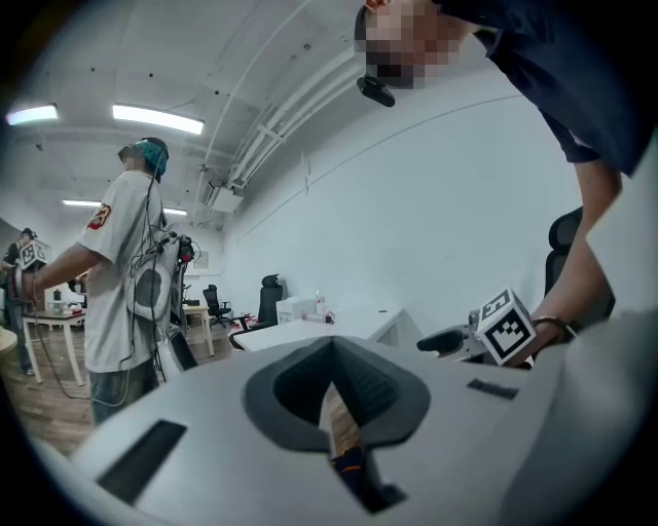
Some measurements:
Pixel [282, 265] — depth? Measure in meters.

Maybe 2.06 meters.

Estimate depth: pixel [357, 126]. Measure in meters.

It's roughly 1.29 meters from the lens.

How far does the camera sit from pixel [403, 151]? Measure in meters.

Its depth is about 1.01 meters.

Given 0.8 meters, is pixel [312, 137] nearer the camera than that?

no

